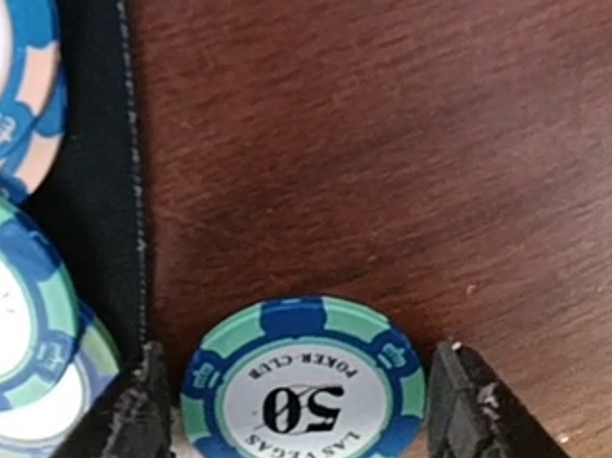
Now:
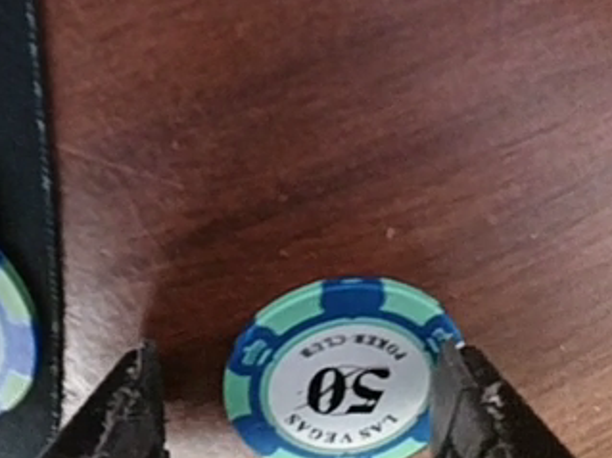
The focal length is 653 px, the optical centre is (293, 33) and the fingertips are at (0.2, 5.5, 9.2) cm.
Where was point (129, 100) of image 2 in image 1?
[226, 166]
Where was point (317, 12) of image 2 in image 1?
[412, 82]
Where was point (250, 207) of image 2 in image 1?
[340, 267]
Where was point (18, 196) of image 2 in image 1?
[110, 257]
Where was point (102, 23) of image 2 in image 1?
[201, 91]
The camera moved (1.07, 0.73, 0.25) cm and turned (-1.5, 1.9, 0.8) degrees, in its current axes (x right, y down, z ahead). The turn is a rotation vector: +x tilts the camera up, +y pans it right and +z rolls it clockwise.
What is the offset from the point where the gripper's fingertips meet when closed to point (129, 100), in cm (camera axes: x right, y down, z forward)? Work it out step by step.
Match in image 1: (226, 166)
Lens distortion: small
Corrected for the turn = (226, 166) rotated by (1.5, -1.9, -0.8) degrees = (206, 150)
Parallax in x = 206 − 129 = 77 px
Pixels from centre = 206 − 293 = -87 px
Depth = (focal length × move right − pixels from centre × move ahead) / parallax = (653 × 1.07 − (-87) × 0.25) / 77 = (698.71 − (-21.75)) / 77 = 720.46 / 77 = 9.4 cm
Right of the camera = (x − centre x) × depth / focal length = (129 − 293) × 9.4 / 653 = -2.4 cm
Down from the camera = (y − centre y) × depth / focal length = (100 − 33) × 9.4 / 653 = 1.0 cm
From the fingertips = (right, down, depth) − fingertips = (-2.4, 1.0, 9.4) − (0.2, 5.5, 9.2) = (-2.6, -4.5, 0.2) cm
Between the fingers? no
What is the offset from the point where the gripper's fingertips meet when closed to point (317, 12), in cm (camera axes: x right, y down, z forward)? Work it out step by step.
Match in image 1: (412, 82)
Lens distortion: small
Corrected for the turn = (412, 82) rotated by (1.5, -1.9, -0.8) degrees = (390, 63)
Parallax in x = 390 − 317 = 73 px
Pixels from centre = 390 − 293 = 97 px
Depth = (focal length × move right − pixels from centre × move ahead) / parallax = (653 × 1.07 − 97 × 0.25) / 73 = (698.71 − 24.25) / 73 = 674.46 / 73 = 9.2 cm
Right of the camera = (x − centre x) × depth / focal length = (317 − 293) × 9.2 / 653 = 0.3 cm
Down from the camera = (y − centre y) × depth / focal length = (12 − 33) × 9.2 / 653 = -0.3 cm
From the fingertips = (right, down, depth) − fingertips = (0.3, -0.3, 9.2) − (0.2, 5.5, 9.2) = (0.1, -5.8, 0.0) cm
Between the fingers? no
